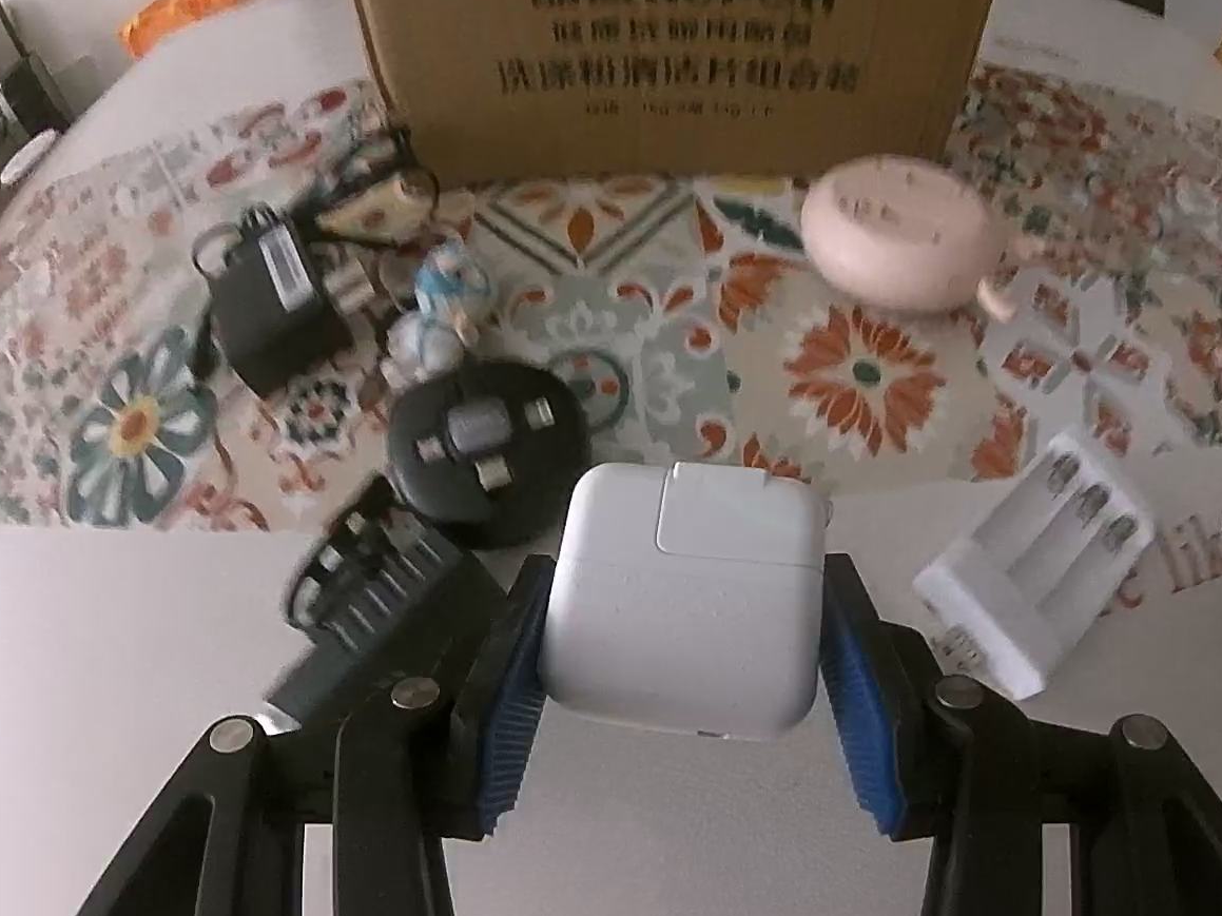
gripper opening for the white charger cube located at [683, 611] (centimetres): 4.0
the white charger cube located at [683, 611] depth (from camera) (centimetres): 9.1
